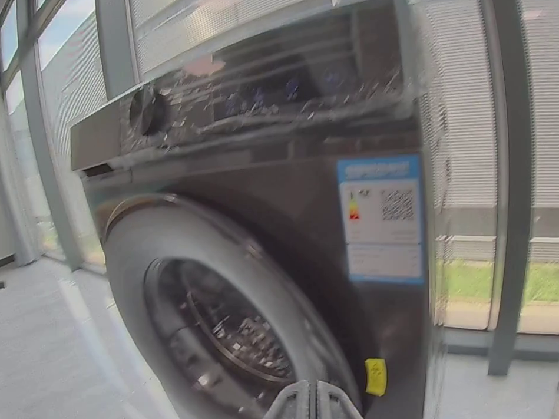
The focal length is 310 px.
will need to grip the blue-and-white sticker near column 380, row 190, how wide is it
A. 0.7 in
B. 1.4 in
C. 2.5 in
C.
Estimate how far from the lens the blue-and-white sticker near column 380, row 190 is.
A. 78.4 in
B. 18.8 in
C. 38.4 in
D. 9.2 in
D.
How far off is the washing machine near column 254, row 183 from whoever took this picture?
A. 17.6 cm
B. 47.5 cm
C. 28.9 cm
C.
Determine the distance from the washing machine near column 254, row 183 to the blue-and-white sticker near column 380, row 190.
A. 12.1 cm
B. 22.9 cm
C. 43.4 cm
A.
